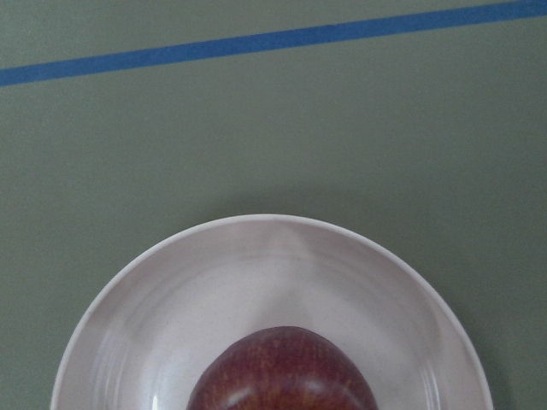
**What's the 3D distance the plate located at (x=171, y=307) to the spot at (x=232, y=76), in cm? A rough figure will do. Answer in JSON.**
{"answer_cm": 13}

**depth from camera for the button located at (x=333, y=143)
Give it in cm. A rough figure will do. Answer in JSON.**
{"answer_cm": null}

**What's the distance from my viewpoint to the spot at (x=310, y=106), in cm? A rough figure will do. Answer in JSON.**
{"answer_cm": 22}

**For my depth test, please say which of the spot at (x=136, y=290) and the apple located at (x=282, y=376) is the farther object. Answer in JSON.**
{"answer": "spot at (x=136, y=290)"}

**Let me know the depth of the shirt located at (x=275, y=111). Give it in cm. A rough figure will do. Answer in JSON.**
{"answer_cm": null}

